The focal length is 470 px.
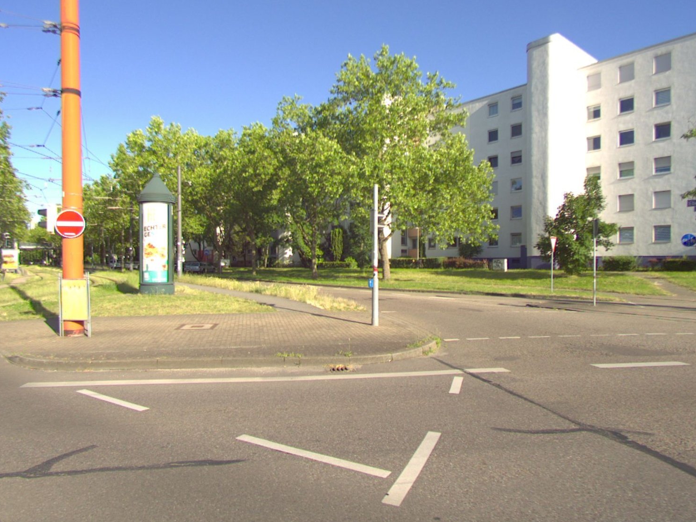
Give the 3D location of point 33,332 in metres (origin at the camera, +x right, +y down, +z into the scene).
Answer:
(-7.44, 1.64, 10.68)

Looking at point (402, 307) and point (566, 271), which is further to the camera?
point (566, 271)

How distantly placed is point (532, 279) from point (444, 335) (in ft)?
89.0

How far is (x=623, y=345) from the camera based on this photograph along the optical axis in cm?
897

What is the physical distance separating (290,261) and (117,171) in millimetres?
28628

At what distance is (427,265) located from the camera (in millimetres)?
51315

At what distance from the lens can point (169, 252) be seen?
2039 centimetres

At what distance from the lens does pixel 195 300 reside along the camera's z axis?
18.9 metres

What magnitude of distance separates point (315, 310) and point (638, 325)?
28.6 ft

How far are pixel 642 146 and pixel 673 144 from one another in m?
2.15

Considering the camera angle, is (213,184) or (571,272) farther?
(213,184)

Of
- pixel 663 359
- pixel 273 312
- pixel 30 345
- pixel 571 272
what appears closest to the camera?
pixel 663 359

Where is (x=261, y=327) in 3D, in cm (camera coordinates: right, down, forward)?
(-210, 157, 1129)

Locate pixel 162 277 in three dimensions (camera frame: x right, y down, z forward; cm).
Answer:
(-818, 69, 2026)

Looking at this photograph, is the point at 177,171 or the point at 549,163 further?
the point at 549,163

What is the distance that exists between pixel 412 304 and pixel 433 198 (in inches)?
671

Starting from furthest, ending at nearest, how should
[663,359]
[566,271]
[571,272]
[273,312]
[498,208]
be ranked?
[498,208], [566,271], [571,272], [273,312], [663,359]

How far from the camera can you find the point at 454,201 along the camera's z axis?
1284 inches

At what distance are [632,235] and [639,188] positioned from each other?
3.86 metres

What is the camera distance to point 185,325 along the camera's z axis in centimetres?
1146

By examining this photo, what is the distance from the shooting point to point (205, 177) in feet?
131

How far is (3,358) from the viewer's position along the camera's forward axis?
25.4 feet

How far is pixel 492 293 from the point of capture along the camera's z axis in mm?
24964
